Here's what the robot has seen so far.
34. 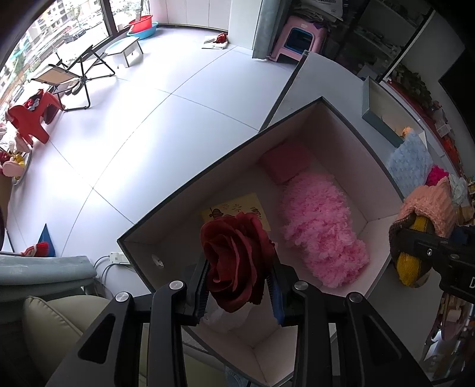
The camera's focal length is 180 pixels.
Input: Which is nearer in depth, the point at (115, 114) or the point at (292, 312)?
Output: The point at (292, 312).
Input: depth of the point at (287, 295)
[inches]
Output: Around 2.8 inches.
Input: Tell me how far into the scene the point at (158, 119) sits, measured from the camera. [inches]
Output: Around 35.4 inches.
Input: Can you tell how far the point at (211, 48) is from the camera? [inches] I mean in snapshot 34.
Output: Around 44.7 inches.
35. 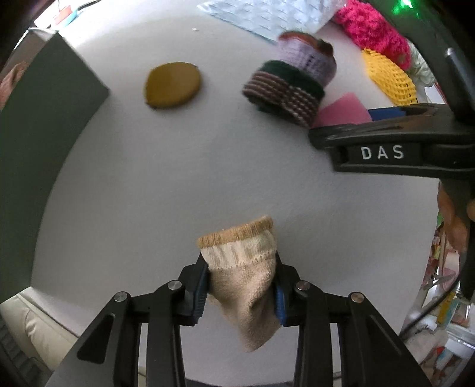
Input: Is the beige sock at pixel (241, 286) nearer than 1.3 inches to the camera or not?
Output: No.
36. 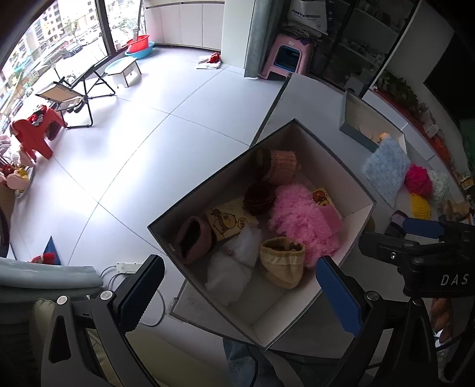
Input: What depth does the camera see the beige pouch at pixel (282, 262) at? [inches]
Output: Around 9.1 inches.
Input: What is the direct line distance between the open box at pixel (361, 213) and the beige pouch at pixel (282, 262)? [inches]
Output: Around 6.8 inches.
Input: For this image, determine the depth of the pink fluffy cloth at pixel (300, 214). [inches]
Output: Around 10.0 inches.
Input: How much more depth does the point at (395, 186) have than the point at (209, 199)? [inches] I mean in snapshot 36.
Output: Around 3.6 inches.
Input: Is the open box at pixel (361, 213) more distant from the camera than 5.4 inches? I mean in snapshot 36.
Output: Yes.
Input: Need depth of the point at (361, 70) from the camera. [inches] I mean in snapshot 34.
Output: Around 41.0 inches.
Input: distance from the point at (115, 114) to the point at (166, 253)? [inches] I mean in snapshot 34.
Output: Around 46.5 inches.
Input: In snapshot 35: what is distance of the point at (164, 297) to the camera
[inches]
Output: Around 2.5 inches.
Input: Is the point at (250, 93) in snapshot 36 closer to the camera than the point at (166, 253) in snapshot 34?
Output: No.
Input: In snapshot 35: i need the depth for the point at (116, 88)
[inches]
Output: Around 4.4 inches.
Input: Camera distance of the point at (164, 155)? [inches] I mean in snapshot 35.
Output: Around 4.7 inches.
